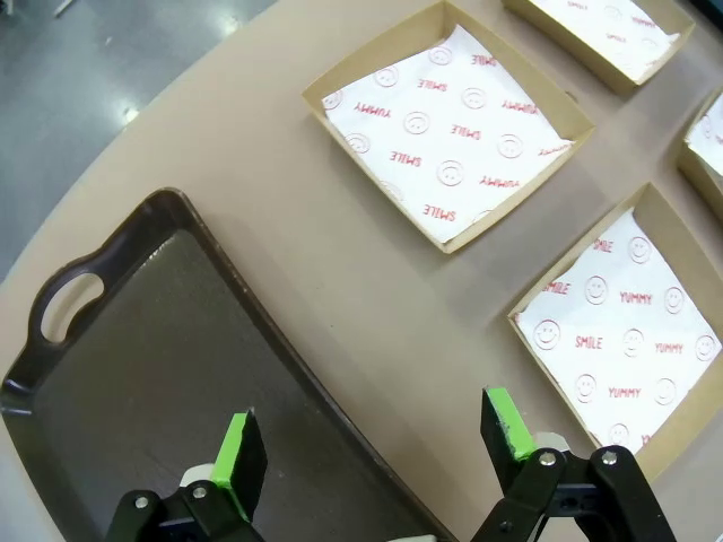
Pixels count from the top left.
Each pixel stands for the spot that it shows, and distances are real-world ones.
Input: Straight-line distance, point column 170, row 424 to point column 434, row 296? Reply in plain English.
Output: The distance separating point column 170, row 424 and point column 434, row 296 is roughly 20.0 centimeters.
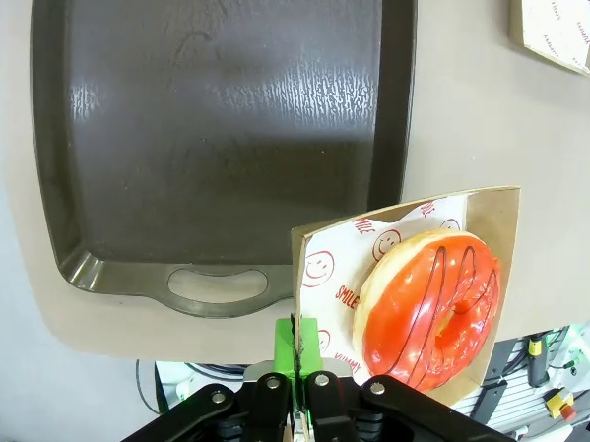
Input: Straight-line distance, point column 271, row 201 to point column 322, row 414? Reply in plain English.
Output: The distance separating point column 271, row 201 and point column 322, row 414 is roughly 21.3 centimeters.
